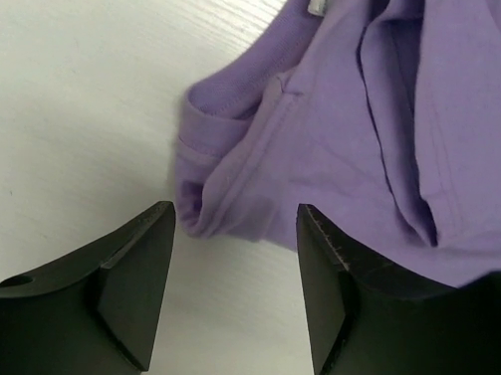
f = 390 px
The purple t-shirt at (408, 113), left or right of the fingertips, and how much? Right: 8.9 centimetres.
How far is it, along the gripper's heading, from the fingertips to the purple t-shirt at (408, 113)? 7.0 centimetres.
